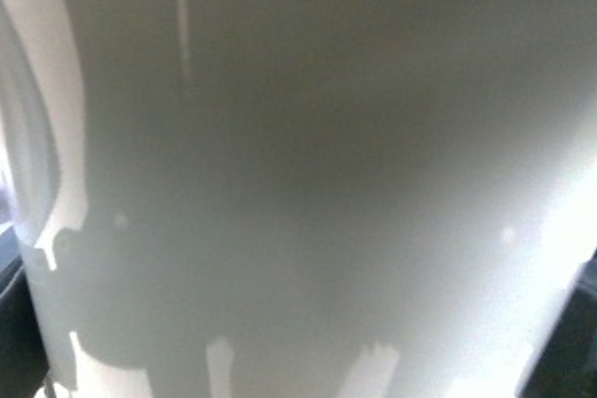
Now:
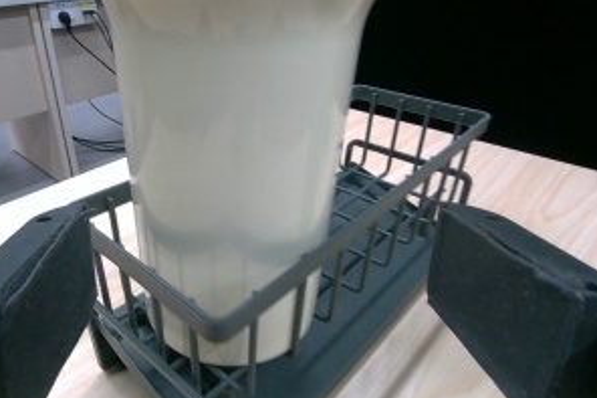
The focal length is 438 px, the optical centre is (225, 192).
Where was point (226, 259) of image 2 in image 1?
out of view
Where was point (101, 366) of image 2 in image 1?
out of view
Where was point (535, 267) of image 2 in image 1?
on the gripper
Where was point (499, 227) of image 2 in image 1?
on the gripper
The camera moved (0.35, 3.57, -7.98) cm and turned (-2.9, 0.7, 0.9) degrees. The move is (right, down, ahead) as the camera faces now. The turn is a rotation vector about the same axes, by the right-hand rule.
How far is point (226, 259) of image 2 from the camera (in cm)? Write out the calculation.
Same point in image 1: out of view, so can't triangulate
Depth by eye ≈ 14.4 cm
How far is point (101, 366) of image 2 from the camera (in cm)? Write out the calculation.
Same point in image 1: out of view, so can't triangulate
Depth by eye ≈ 22.8 cm
